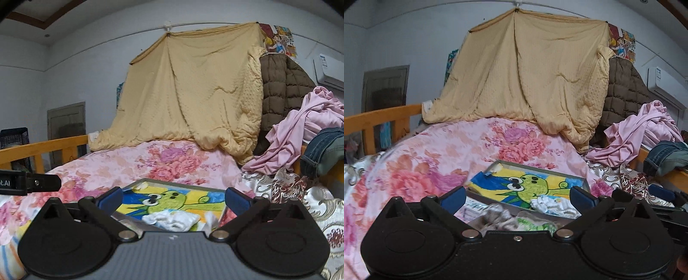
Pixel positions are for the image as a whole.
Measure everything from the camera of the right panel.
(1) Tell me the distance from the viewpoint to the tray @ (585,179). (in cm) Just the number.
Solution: 55.4
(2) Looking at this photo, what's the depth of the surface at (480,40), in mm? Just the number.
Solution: 1125
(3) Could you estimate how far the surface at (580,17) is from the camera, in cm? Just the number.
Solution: 105.1
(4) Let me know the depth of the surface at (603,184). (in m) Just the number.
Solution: 0.516
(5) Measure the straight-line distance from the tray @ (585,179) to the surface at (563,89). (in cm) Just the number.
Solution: 74.3
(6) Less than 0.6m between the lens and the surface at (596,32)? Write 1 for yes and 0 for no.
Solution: 0
